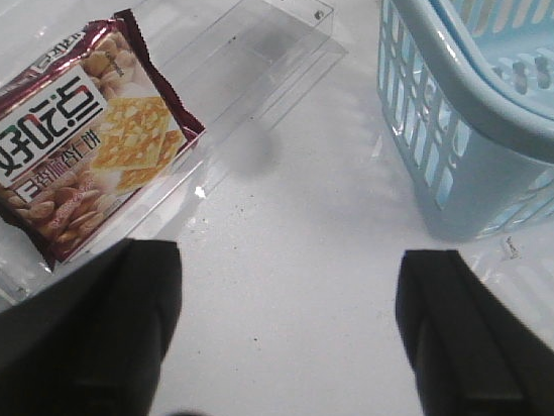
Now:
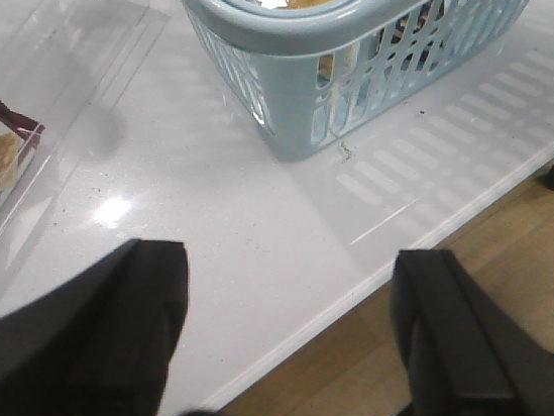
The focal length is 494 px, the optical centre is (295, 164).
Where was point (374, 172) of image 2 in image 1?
[539, 282]
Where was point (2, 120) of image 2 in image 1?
[175, 117]
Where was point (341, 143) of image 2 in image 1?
[507, 238]
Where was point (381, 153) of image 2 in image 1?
[551, 264]
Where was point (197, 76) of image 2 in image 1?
[362, 119]
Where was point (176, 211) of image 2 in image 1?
[312, 256]
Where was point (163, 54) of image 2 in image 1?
[333, 87]
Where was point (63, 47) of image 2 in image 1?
[238, 56]
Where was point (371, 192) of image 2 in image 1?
[531, 305]
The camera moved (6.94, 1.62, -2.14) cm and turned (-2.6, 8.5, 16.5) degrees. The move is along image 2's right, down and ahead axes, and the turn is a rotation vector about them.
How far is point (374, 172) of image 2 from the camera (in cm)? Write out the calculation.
Match in image 1: (539, 282)
Lens distortion: small
Without the rotation = (539, 282) rotated by (2.6, -8.5, -16.5) degrees = (471, 193)
Shift in x = 471 − 374 = 97 px
Pixels from centre = 471 − 295 = 176 px
Depth = (focal length × move right − pixels from centre × move ahead) ÷ shift = (494 × 6.94 − 176 × (-2.14)) ÷ 97 = (3428.36 − (-376.64)) ÷ 97 = 3805 ÷ 97 = 39.2 cm
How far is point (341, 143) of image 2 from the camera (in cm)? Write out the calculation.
Match in image 1: (507, 238)
Lens distortion: small
Without the rotation = (507, 238) rotated by (2.6, -8.5, -16.5) degrees = (433, 163)
Shift in x = 433 − 341 = 92 px
Pixels from centre = 433 − 295 = 138 px
Depth = (focal length × move right − pixels from centre × move ahead) ÷ shift = (494 × 6.94 − 138 × (-2.14)) ÷ 92 = (3428.36 − (-295.32)) ÷ 92 = 3723.68 ÷ 92 = 40.5 cm
